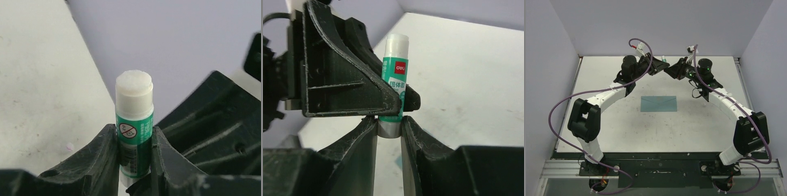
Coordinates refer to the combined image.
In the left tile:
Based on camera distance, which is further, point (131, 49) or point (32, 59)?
point (131, 49)

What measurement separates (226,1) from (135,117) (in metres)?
0.622

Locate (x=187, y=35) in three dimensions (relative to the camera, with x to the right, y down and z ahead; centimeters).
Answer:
(16.5, -18.1, 66.3)

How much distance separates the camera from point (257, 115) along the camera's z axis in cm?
17.0

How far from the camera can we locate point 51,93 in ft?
1.671

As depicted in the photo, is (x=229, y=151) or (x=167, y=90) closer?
(x=229, y=151)

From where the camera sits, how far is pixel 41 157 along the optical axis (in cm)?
43.1

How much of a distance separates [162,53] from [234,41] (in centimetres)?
20.6

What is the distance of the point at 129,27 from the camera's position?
0.711 metres

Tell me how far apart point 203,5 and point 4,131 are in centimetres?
56.5

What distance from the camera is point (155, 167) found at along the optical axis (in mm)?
79

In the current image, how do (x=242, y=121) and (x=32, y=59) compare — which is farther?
(x=32, y=59)

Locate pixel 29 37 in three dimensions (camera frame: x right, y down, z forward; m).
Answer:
(-0.218, -0.129, 0.511)

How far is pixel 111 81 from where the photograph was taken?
30.68 inches

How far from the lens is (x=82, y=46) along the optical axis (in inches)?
27.07

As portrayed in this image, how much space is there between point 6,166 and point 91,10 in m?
0.532

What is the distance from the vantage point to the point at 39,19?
1.832 ft
